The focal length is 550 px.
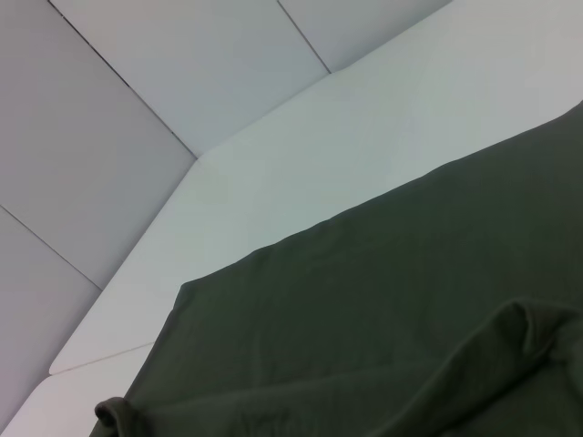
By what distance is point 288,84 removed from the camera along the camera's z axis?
106.0cm

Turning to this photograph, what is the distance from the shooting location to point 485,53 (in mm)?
636

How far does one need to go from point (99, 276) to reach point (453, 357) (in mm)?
848

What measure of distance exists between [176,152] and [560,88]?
2.938 feet

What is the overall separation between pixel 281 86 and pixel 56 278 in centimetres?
53.6

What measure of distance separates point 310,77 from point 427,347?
0.767m

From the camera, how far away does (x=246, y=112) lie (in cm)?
113.4

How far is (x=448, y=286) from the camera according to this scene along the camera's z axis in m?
0.386

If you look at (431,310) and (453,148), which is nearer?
(431,310)

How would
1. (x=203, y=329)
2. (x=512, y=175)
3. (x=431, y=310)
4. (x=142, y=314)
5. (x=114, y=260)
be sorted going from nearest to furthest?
(x=431, y=310) → (x=512, y=175) → (x=203, y=329) → (x=142, y=314) → (x=114, y=260)

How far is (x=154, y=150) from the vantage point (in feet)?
3.871

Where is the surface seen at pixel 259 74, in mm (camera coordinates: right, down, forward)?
(-73, -282, 1064)

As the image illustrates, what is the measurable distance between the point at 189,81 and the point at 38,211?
0.387 m

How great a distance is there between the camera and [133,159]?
3.722ft

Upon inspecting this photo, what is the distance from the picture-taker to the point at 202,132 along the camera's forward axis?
47.43 inches

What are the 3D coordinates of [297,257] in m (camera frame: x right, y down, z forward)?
(0.001, 0.038, 0.571)

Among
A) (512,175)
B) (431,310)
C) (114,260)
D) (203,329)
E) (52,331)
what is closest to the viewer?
(431,310)

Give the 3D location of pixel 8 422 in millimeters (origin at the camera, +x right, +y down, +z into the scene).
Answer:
(-425, 299, 820)

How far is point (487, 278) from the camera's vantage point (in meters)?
0.366

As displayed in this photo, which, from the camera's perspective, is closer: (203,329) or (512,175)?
(512,175)

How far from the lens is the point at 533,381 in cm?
28.0

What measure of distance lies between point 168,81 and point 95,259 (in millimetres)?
393

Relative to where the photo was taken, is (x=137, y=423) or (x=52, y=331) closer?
(x=137, y=423)
